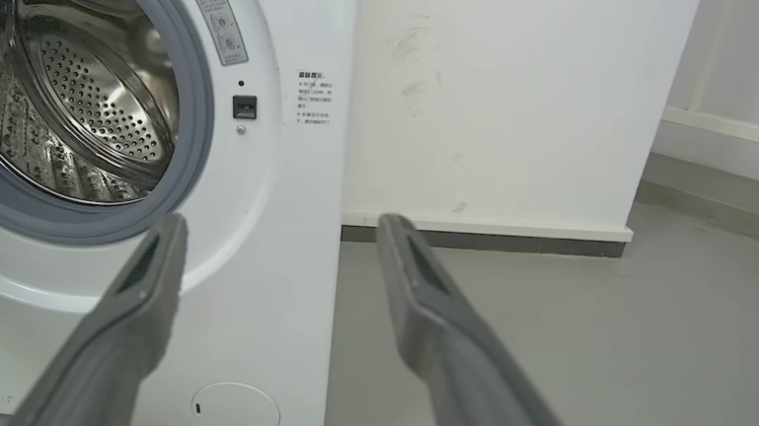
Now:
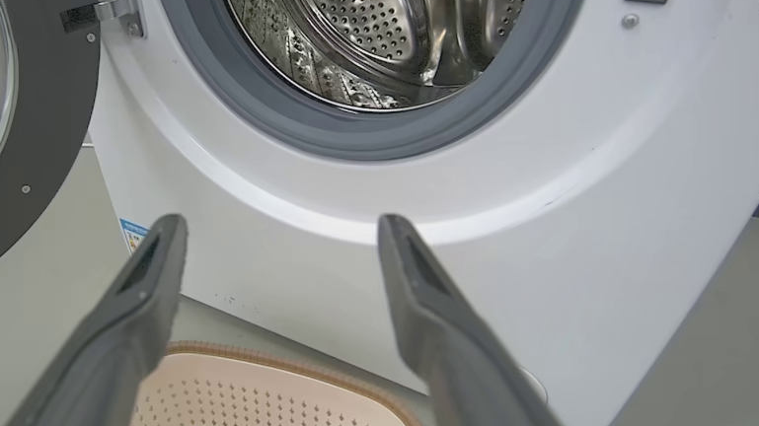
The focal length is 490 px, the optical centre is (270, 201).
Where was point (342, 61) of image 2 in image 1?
[105, 165]
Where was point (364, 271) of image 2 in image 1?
hidden
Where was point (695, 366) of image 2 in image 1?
[401, 364]
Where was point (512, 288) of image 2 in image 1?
[227, 323]
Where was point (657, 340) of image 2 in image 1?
[325, 339]
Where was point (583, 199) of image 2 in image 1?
[247, 247]
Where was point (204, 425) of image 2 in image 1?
out of view
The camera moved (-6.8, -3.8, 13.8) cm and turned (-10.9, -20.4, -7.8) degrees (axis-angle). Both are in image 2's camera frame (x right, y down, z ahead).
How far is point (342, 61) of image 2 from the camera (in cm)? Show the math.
Same point in image 1: (105, 165)
Lens distortion: small
Without the rotation = (105, 165) rotated by (10.9, 20.4, 7.8) degrees = (295, 62)
Shift in x = 295 - 342 = -47 px
Pixels from centre = 295 - 270 = 25 px
Depth = (focal length * move right - pixels from centre * move ahead) / shift = (490 * (-6.8) - 25 * 13.8) / (-47) = (-3332 - 345) / (-47) = -3677 / (-47) = 78.2 cm
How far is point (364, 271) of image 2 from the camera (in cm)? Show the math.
Same point in image 1: hidden, so can't triangulate
Depth by eye ≈ 49.1 cm
